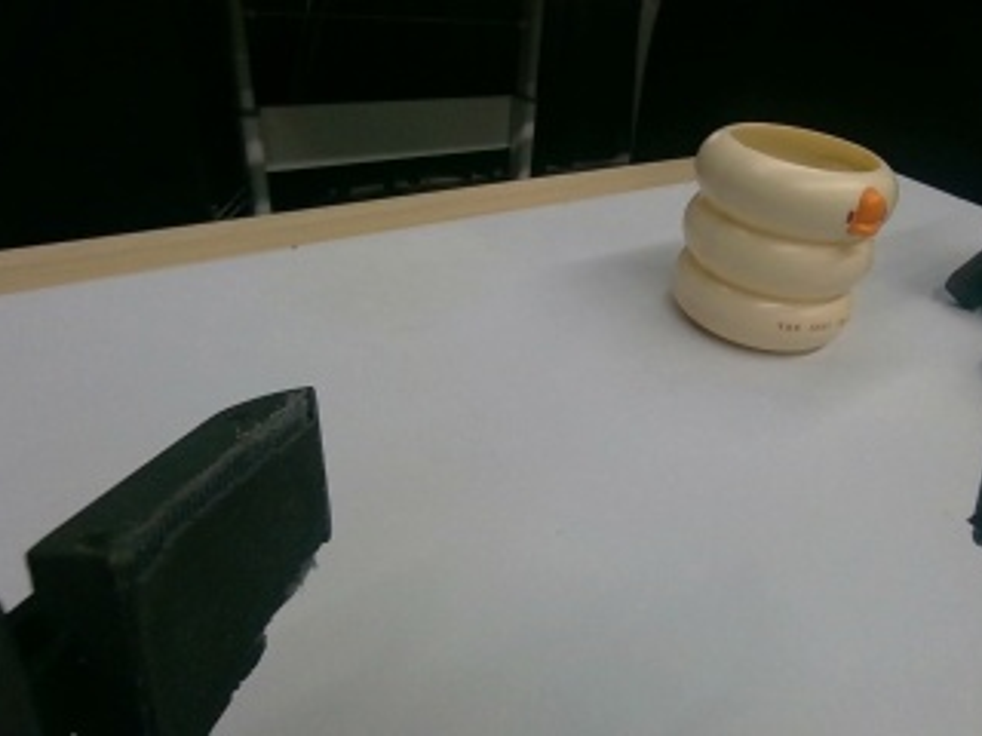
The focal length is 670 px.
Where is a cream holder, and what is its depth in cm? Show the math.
Position in the image: (793, 203)
Endpoints: (689, 207), (869, 267)
Apparent span = sqrt((869 - 689)**2 + (267 - 207)**2) = 190 px
True span ~ 9.5 cm
Depth = focal length * true span / apparent span = 670 * 9.5 / 190 = 33.5 cm
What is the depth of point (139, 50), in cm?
111.6
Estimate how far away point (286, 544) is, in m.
0.074
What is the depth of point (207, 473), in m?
0.061
